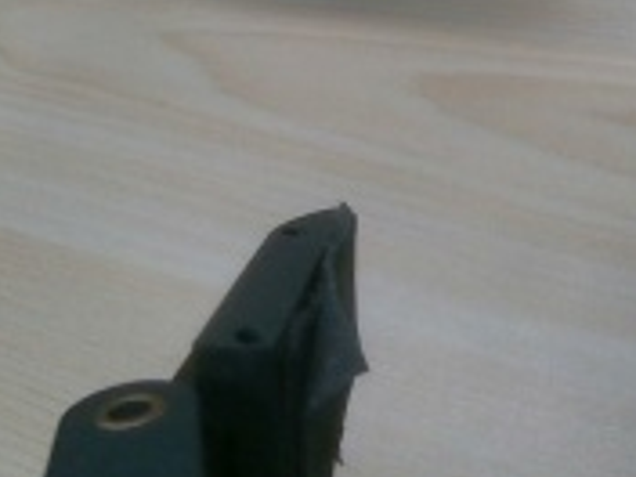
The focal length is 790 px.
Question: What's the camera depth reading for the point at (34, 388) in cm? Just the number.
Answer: 18.9

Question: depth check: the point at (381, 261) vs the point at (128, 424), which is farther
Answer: point at (381, 261)

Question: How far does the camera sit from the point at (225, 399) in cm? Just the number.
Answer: 7.3

